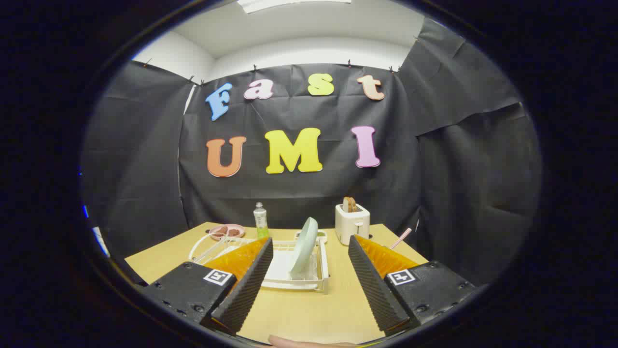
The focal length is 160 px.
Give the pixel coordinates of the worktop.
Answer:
(309, 309)

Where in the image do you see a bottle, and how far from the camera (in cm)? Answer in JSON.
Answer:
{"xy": [260, 220], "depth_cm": 66.0}

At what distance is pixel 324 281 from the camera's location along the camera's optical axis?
29.0 cm

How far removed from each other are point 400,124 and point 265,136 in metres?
0.921

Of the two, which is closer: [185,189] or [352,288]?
[352,288]

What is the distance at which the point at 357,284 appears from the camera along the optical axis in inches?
12.47

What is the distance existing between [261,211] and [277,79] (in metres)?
1.032

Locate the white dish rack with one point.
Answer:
(286, 280)

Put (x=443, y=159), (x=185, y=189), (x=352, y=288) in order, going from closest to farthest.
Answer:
1. (x=352, y=288)
2. (x=443, y=159)
3. (x=185, y=189)

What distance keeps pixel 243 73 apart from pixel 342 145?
1.085m

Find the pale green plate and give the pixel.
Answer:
(305,251)

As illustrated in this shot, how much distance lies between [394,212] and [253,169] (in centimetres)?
97.3

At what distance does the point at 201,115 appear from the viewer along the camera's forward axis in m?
0.889

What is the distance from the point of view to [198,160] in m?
0.891

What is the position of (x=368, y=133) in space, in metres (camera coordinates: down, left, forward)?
(-0.332, -0.351, 0.920)

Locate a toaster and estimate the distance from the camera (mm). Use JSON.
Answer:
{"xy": [352, 223], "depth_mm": 585}

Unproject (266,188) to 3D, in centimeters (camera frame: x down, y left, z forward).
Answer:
(7.3, 28.6, 91.3)

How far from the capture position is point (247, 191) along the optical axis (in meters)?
0.909

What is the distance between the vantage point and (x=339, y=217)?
0.664 metres

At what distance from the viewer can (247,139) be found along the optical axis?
0.909m

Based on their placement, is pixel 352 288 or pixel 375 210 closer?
pixel 352 288

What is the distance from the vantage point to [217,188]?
2.953 feet
